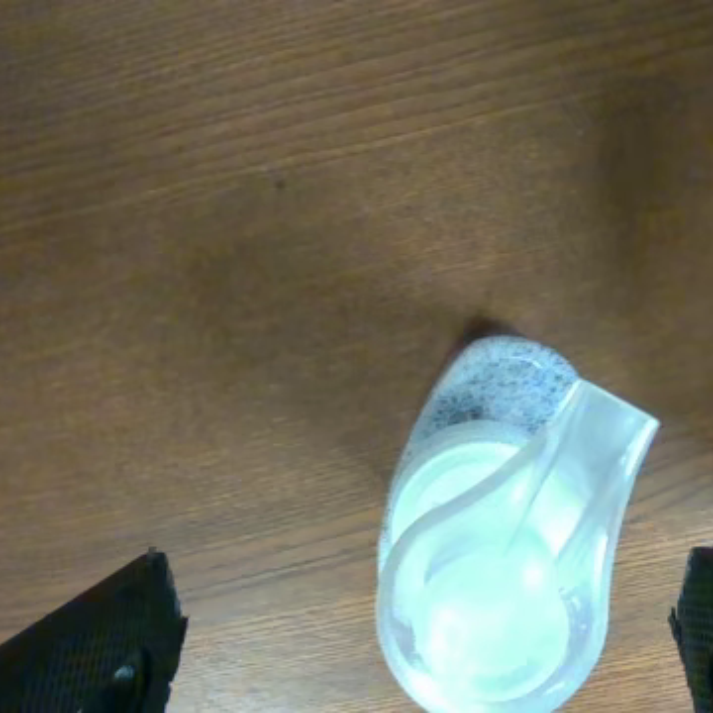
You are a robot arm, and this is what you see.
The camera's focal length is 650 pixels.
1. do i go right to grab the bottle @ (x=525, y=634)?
yes
